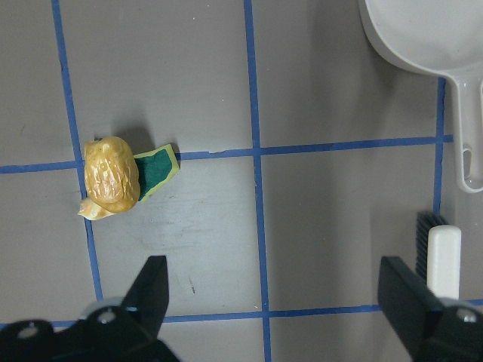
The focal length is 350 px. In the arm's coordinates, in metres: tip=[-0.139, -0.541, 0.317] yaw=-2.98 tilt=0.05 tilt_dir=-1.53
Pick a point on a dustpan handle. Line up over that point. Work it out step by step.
Dustpan handle: pixel (466, 88)
Spot straight below the gripper: (260, 170)
Error right in the image ≈ 0.222 m
Error up in the image ≈ 0.096 m
Image right, in the arm's axes = (cos(yaw), sin(yaw)) = (cos(-2.98), sin(-2.98)) = (-0.987, -0.161)
Image up, in the arm's axes = (-sin(yaw), cos(yaw)) = (0.161, -0.987)
Move = error right × image right + error up × image up = 0.222 × (-0.987, -0.161) + 0.096 × (0.161, -0.987) = (-0.204, -0.130) m
Goal = tip + move = (-0.139, -0.541) + (-0.204, -0.130) = (-0.343, -0.671) m
Distance to move = √((-0.204)² + (-0.130)²) = 0.242 m
Lined up before the move (within 0.02 m)? 0.242 ≥ 0.02, so no
